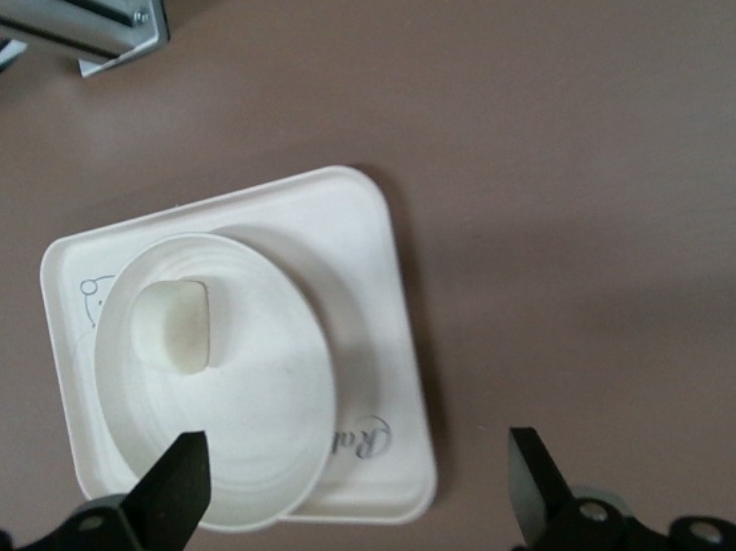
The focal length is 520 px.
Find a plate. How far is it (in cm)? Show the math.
Position in the image: (264, 401)
Endpoints: (214, 234), (214, 529)
Span in the image = 529 - 234 = 295 px
Physical span ~ 19.3 cm
Distance = focal length * physical span / span in the image = 520 * 19.3 / 295 = 34.0 cm
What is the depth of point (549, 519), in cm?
11.1
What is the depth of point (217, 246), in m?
0.335
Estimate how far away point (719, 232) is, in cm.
24.5
